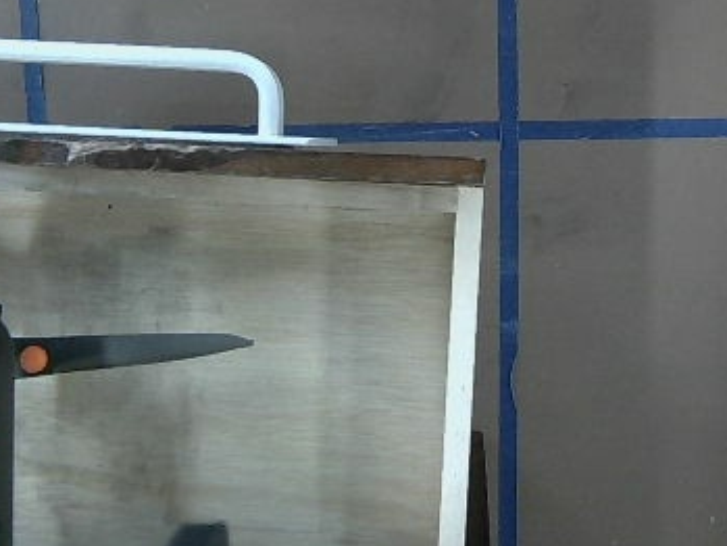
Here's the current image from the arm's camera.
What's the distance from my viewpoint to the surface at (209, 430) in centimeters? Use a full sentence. The camera is separated from the surface at (209, 430) by 38.9 centimeters.
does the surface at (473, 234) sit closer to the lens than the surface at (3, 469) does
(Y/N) N
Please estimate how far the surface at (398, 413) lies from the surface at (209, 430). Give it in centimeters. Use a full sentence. A string stretched from the surface at (398, 413) to the surface at (209, 430) would measure 7.4 centimeters.
